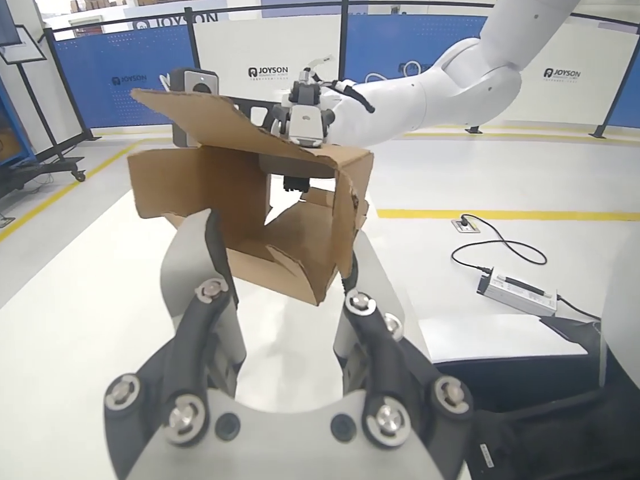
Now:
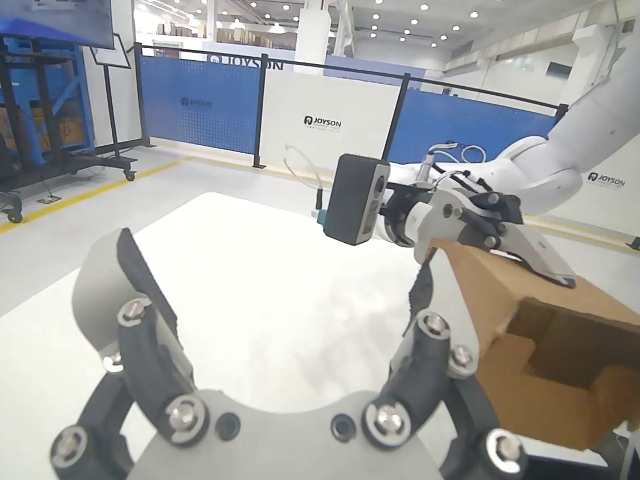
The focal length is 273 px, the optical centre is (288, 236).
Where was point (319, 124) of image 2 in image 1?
[265, 74]
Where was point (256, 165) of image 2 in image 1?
hidden
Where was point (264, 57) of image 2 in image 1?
[187, 11]
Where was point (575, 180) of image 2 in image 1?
[509, 77]
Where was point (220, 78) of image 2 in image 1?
[147, 45]
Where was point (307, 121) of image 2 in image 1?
[252, 73]
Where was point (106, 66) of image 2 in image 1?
[19, 63]
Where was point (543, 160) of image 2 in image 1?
[474, 62]
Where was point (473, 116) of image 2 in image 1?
[423, 32]
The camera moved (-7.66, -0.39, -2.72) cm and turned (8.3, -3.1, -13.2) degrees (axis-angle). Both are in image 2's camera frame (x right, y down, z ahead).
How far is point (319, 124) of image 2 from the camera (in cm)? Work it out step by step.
Match in image 1: (265, 74)
Lens distortion: small
With the camera's turn undone = (265, 74) rotated by (-8.3, 3.1, 13.2) degrees = (311, 124)
Parallax in x = 311 − 319 = -8 px, too small to triangulate
Estimated depth ≈ 293.0 cm
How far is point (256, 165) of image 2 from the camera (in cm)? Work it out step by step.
Match in image 1: hidden, so can't triangulate
Estimated depth ≈ 329.3 cm
